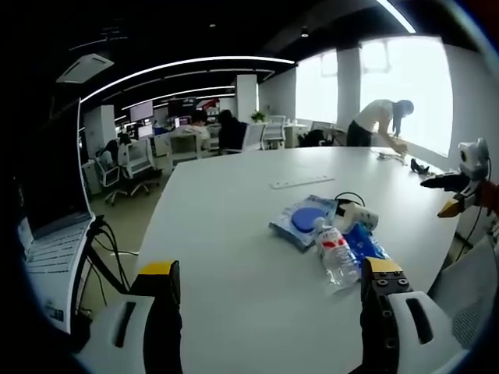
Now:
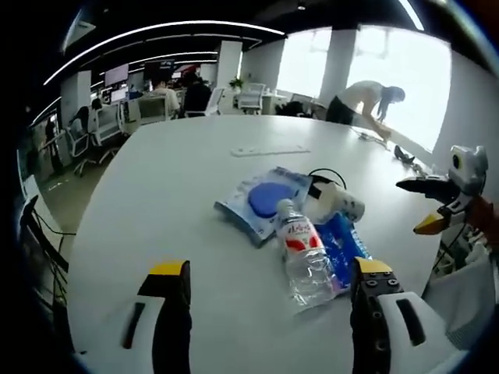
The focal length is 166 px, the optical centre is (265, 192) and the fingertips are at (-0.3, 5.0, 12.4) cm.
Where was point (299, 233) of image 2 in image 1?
[331, 237]
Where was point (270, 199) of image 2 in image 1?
[308, 218]
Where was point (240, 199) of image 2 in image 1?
[286, 221]
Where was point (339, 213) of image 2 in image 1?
[358, 223]
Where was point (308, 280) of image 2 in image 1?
[340, 268]
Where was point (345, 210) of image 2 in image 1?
[363, 221]
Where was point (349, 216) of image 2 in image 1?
[367, 225]
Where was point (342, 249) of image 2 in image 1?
[363, 249]
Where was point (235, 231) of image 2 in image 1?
[285, 243]
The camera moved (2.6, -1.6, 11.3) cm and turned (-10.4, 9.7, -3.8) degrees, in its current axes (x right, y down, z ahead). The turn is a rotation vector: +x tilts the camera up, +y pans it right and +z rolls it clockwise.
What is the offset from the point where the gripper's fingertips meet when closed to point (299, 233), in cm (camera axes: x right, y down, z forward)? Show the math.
Same point in image 1: (331, 237)
Lens distortion: too large to triangulate
Estimated depth ≈ 21.0 cm
Right of the camera ≈ 4.4 cm
Down from the camera ≈ 5.4 cm
Offset = (right, down, depth) − fingertips = (4.4, 5.4, 21.0) − (-0.3, 5.0, 12.4) = (4.7, 0.4, 8.6) cm
Is that point where the fingertips would close? no
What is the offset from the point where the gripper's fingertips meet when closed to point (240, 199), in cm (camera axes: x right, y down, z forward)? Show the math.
Same point in image 1: (286, 221)
Lens distortion: small
With the camera's turn undone = (286, 221) rotated by (10.4, -9.7, 3.8) degrees = (257, 191)
Parallax in x = 257 − 240 = 17 px
Pixels from centre = 257 − 265 = -8 px
Depth = (focal length × move right − pixels from centre × move ahead) / parallax = (166 × 2.6 − (-8) × 11.3) / 17 = (431.6 − (-90.4)) / 17 = 522 / 17 = 30.7 cm
Right of the camera = (x − centre x) × depth / focal length = (240 − 265) × 30.7 / 166 = -4.6 cm
Down from the camera = (y − centre y) × depth / focal length = (199 − 192) × 30.7 / 166 = 1.3 cm
Offset = (right, down, depth) − fingertips = (-4.6, 1.3, 30.7) − (-0.3, 5.0, 12.4) = (-4.3, -3.7, 18.3) cm
Is that point where the fingertips would close? no
